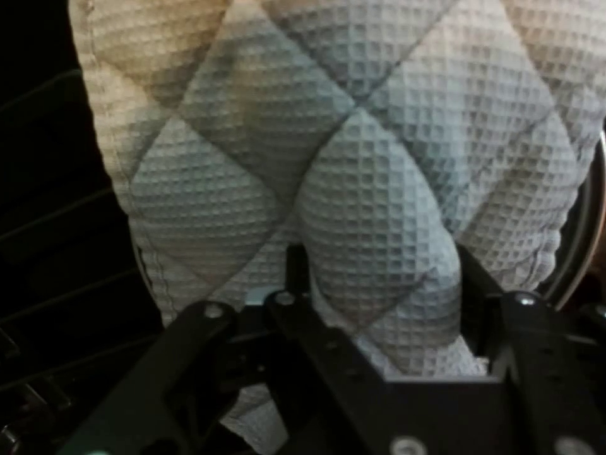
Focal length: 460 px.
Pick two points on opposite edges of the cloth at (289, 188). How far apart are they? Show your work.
Actual size ~ 15.2 cm
Edges: (114, 188), (577, 188)
Size in the image = 577 - 114 = 463 px
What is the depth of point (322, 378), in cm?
8.7
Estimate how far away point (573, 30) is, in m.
0.132
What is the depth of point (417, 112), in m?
0.125
